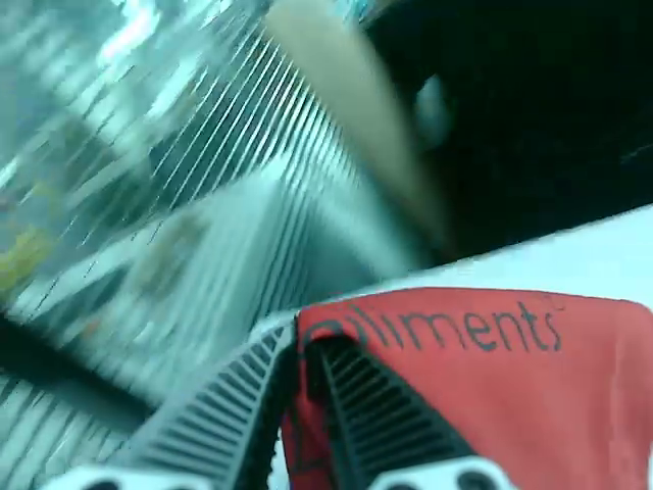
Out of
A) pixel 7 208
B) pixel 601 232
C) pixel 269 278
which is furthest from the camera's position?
pixel 269 278

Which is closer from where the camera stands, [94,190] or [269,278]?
[94,190]

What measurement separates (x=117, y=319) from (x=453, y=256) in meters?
0.817

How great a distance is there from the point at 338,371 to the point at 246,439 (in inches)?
1.13

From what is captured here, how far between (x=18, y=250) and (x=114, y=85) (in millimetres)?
262

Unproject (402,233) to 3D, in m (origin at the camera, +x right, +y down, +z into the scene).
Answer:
(0.178, -0.031, 1.092)

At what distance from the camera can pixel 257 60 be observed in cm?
82.5

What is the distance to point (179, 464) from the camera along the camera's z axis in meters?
0.079

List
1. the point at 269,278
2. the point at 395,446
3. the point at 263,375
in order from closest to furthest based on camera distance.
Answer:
the point at 395,446 < the point at 263,375 < the point at 269,278

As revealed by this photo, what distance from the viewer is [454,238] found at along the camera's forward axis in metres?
1.195

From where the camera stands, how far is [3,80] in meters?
0.541

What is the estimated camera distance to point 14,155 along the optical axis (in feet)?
1.781

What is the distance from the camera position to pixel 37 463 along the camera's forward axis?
45.8 cm

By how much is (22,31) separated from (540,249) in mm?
660

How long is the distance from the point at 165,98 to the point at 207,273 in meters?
0.270

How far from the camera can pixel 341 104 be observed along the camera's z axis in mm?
964

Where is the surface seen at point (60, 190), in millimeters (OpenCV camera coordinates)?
(-331, -69, 574)

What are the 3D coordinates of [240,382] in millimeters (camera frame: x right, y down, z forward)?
(-19, 30, 102)

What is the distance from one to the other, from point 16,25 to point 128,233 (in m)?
0.283

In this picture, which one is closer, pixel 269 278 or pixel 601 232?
pixel 601 232

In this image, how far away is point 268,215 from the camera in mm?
805

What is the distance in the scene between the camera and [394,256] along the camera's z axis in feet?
3.486

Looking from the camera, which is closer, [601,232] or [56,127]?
[601,232]
